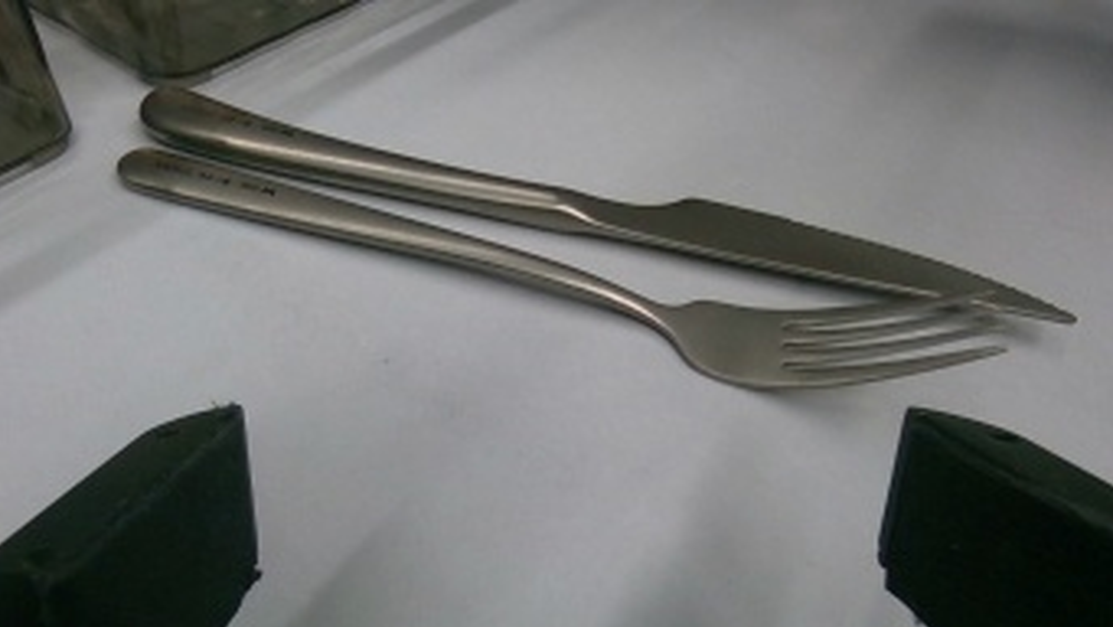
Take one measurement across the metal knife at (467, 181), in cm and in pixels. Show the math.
Actual span ≈ 23.0 cm
Endpoints: (140, 112), (1060, 307)
Span in pixels = √((1060 − 140)² + (307 − 112)²) = 940 px
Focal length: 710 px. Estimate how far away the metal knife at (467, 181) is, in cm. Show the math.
Distance from the camera = focal length × actual span ÷ span in pixels = 710 × 23.0 ÷ 940 = 17.4 cm
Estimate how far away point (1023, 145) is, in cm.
23.4
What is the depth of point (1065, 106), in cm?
25.5
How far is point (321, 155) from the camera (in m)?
0.171
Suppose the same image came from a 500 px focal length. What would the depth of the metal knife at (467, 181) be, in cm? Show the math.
Distance from the camera = focal length × actual span ÷ span in pixels = 500 × 23.0 ÷ 940 = 12.2 cm
